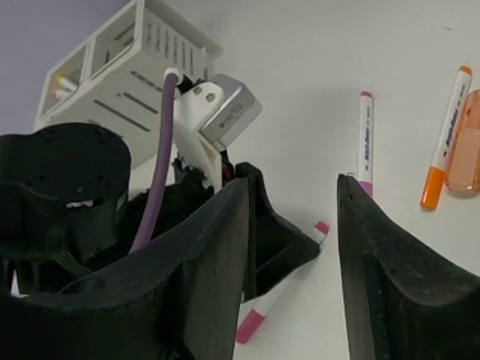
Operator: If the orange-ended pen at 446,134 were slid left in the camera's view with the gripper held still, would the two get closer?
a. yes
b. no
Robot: a.
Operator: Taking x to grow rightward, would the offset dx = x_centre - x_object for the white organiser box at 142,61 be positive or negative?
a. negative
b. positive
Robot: b.
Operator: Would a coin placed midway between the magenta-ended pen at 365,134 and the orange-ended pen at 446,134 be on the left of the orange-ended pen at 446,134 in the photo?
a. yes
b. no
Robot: a.
